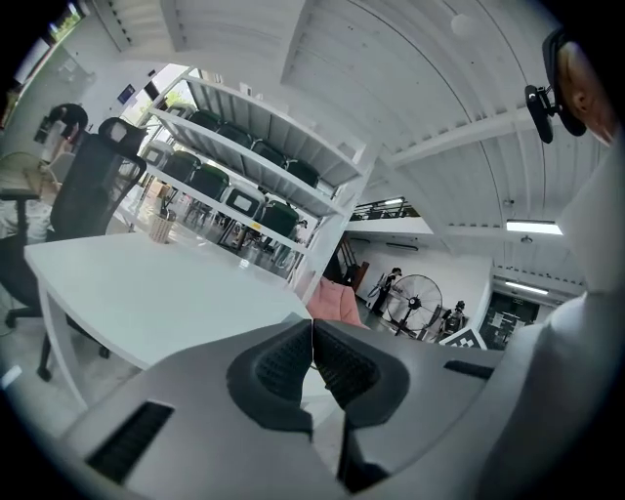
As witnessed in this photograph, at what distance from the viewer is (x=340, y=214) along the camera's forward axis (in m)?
1.290

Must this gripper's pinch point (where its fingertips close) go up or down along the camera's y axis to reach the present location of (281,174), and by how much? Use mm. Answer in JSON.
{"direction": "up", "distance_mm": 609}

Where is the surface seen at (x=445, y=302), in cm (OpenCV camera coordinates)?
(349.9, 141.7, 306.2)

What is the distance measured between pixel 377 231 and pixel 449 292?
2.990 meters

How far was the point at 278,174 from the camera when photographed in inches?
40.18

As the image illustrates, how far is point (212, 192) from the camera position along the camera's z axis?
3.281 feet

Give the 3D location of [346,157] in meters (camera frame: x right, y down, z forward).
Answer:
(0.290, -0.832, 1.209)

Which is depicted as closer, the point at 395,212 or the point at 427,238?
the point at 427,238

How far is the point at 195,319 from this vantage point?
269mm

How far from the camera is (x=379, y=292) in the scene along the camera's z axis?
4663 mm

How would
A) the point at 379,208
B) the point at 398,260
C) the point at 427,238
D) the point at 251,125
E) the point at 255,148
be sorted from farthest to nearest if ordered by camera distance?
the point at 379,208
the point at 398,260
the point at 427,238
the point at 251,125
the point at 255,148

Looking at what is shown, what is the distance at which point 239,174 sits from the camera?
1.440 meters

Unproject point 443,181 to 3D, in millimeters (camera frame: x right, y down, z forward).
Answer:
(2137, -1125, 1860)

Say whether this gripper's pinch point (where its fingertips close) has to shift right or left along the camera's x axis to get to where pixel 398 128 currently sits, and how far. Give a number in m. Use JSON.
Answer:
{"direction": "right", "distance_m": 1.144}

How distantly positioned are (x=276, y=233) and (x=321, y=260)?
427 mm

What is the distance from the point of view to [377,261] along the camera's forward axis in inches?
223.00

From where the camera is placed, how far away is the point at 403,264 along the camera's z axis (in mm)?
4639

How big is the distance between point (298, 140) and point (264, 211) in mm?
777

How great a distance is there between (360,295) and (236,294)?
5.818m

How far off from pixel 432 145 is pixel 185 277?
255.5 centimetres

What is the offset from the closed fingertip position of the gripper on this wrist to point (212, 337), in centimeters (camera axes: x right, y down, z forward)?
(-22.7, 13.7, 14.5)

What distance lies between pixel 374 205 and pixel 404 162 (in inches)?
175.74

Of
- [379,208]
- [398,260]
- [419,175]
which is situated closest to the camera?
[419,175]

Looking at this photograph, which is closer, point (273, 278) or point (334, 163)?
point (334, 163)

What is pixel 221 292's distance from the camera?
17.55 inches

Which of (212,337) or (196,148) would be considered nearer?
(212,337)

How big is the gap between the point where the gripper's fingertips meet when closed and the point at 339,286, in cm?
185.7
